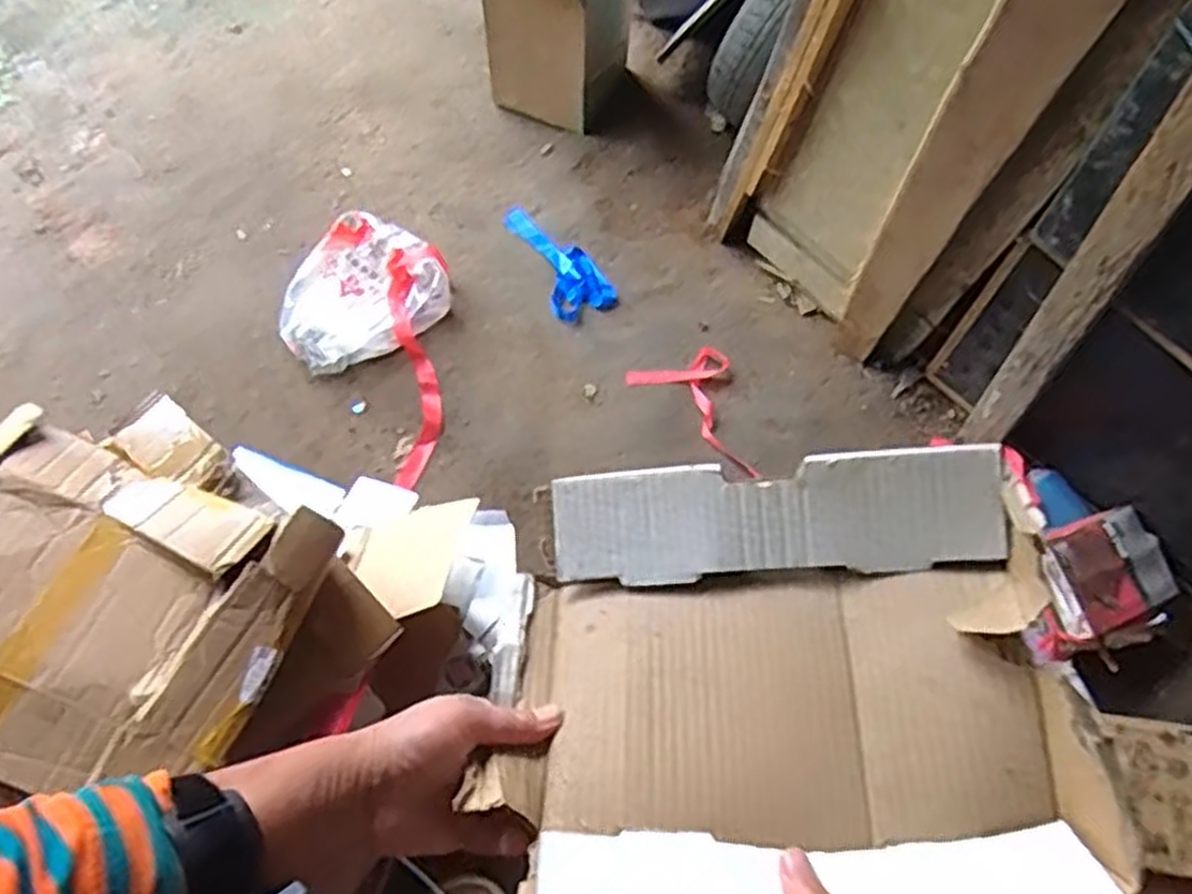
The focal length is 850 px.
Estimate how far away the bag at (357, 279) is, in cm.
150.4
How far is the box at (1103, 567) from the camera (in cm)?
126.7
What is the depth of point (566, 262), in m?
1.56
